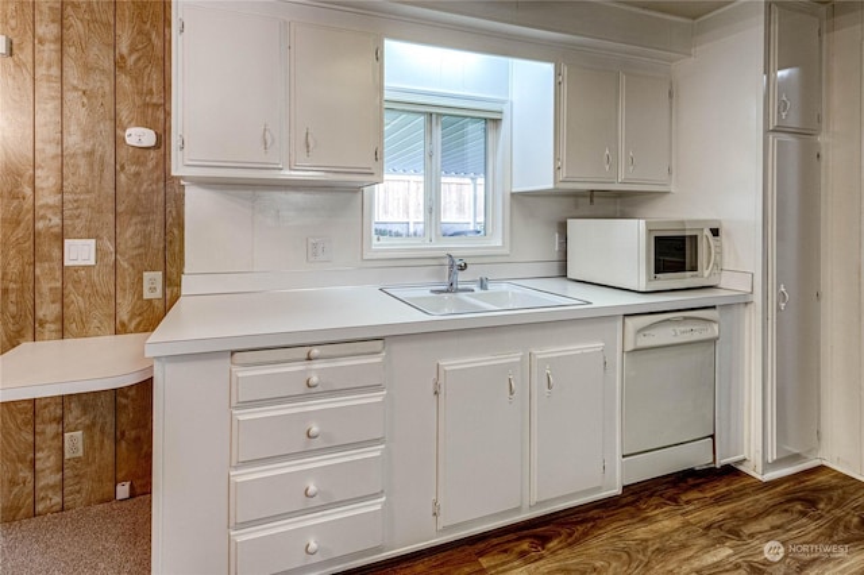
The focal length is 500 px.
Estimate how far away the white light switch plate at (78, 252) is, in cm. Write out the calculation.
Endpoints: (63, 252), (96, 252)
Real span ≈ 13.4 cm
Apparent span = 96 - 63 = 33 px
Depth = focal length · real span / apparent span = 500 · 13.4 / 33 = 203.0 cm
